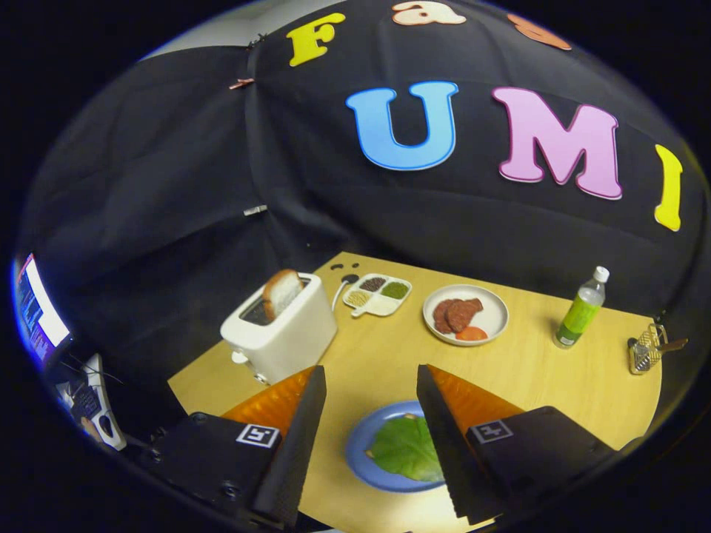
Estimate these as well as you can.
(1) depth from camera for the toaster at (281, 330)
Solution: ~34.7 cm
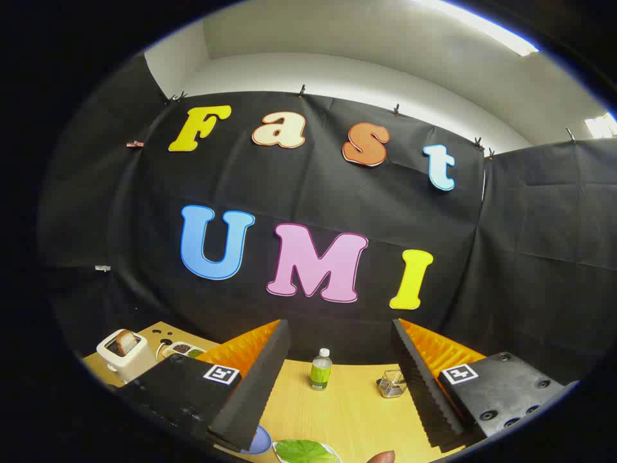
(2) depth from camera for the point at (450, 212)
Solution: ~80.8 cm
